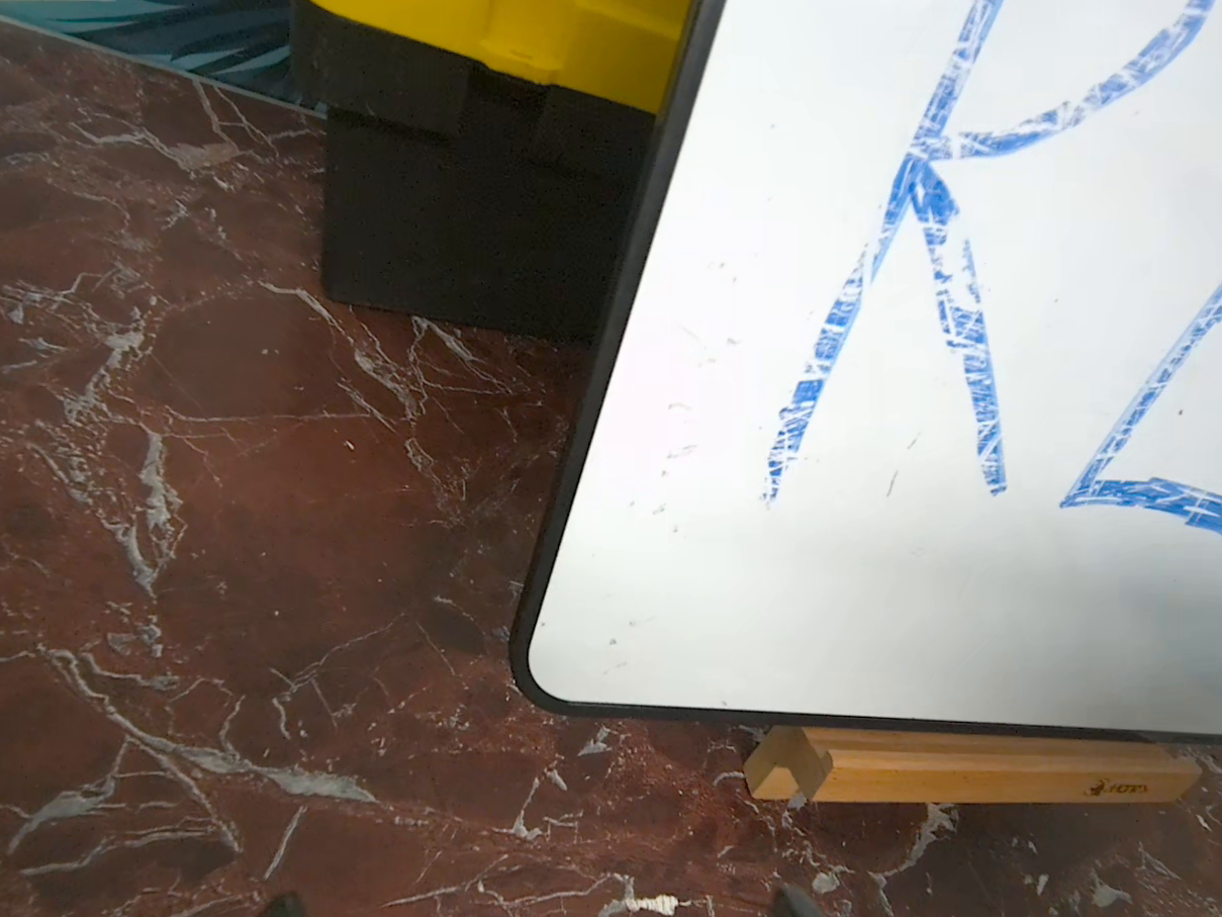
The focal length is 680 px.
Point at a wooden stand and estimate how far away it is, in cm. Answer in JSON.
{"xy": [972, 771], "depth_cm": 24.8}
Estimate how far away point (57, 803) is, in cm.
20.5
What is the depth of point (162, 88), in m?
0.378
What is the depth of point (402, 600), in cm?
27.4
